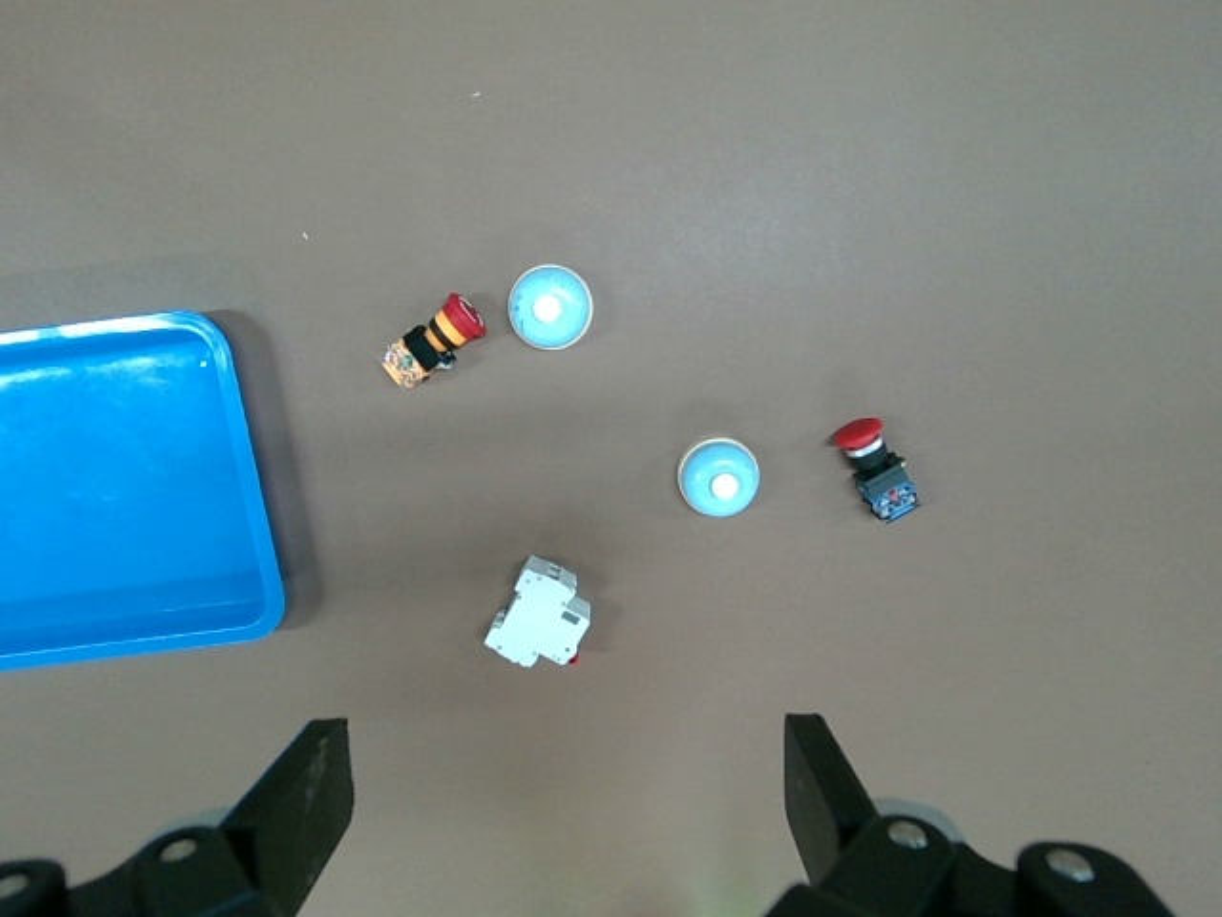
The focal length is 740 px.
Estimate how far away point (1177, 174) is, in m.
0.55
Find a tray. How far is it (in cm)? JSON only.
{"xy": [138, 549], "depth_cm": 60.9}
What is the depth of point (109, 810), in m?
0.66
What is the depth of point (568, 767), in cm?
65.1
